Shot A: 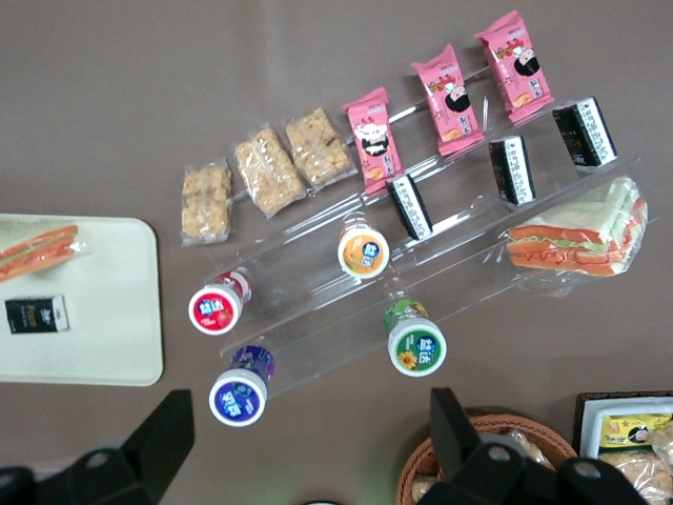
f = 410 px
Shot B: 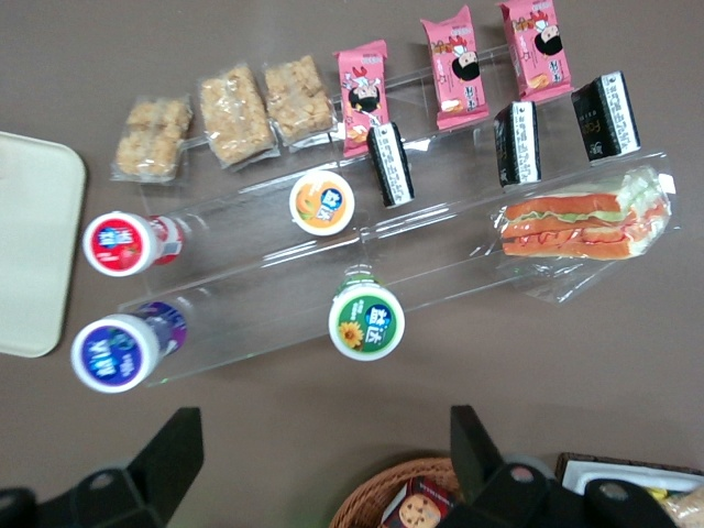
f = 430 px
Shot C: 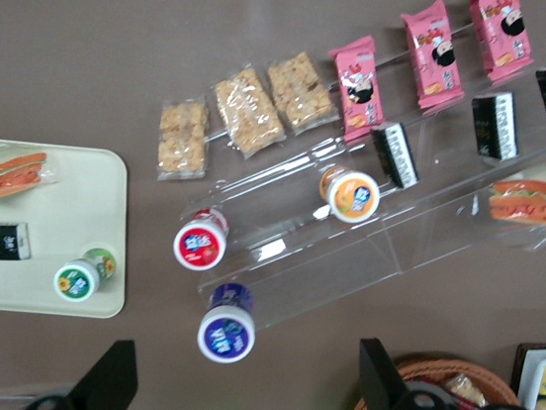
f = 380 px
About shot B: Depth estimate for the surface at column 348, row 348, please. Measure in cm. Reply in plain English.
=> The estimated depth of the surface at column 348, row 348 from the camera is 30.7 centimetres.
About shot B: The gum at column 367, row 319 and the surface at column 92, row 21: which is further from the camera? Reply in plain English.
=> Seen from the camera, of the gum at column 367, row 319 and the surface at column 92, row 21 the further one is the surface at column 92, row 21.
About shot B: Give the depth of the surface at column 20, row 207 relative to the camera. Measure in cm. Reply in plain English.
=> From where the picture was taken, the surface at column 20, row 207 is about 51.7 centimetres away.
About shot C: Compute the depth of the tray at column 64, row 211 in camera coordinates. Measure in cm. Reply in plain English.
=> The z-distance from the camera to the tray at column 64, row 211 is 57.7 centimetres.
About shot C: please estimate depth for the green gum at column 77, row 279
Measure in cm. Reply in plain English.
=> From where the picture was taken, the green gum at column 77, row 279 is about 51.1 centimetres away.
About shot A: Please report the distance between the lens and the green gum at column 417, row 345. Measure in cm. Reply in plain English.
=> Relative to the camera, the green gum at column 417, row 345 sits at a depth of 38.7 centimetres.
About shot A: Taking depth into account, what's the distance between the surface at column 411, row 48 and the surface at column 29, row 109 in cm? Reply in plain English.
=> The distance of the surface at column 411, row 48 from the surface at column 29, row 109 is about 54.6 centimetres.
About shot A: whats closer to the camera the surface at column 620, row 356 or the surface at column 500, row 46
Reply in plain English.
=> Depth-wise, of the surface at column 620, row 356 and the surface at column 500, row 46, the nearer is the surface at column 500, row 46.
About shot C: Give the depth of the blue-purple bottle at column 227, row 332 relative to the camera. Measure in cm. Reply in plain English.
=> The camera sees the blue-purple bottle at column 227, row 332 at a depth of 36.8 centimetres.
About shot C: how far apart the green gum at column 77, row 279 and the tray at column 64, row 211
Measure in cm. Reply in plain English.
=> The green gum at column 77, row 279 and the tray at column 64, row 211 sit about 12.4 centimetres from each other.
